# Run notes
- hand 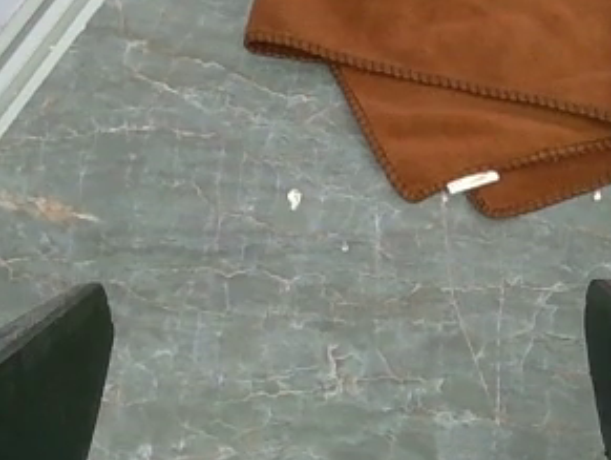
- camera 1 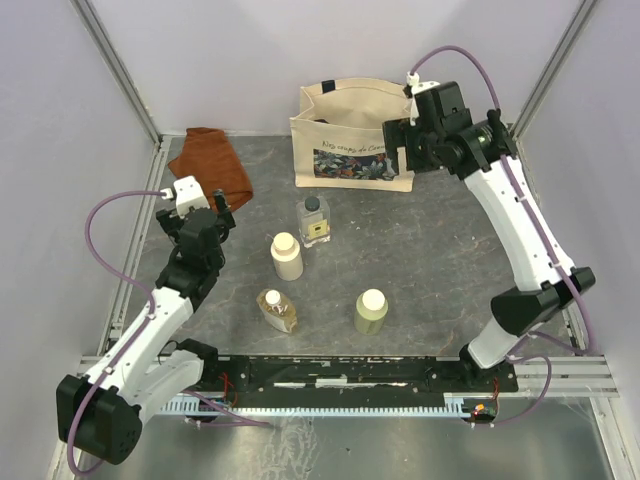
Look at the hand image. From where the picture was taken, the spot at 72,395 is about 13.2 cm away.
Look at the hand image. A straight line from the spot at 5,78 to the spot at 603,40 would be 31.1 cm long.
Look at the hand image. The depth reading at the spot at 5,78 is 43.7 cm.
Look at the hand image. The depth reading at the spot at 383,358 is 35.6 cm.
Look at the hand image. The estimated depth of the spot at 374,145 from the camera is 39.3 cm.
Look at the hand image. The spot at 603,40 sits 40.3 cm from the camera.
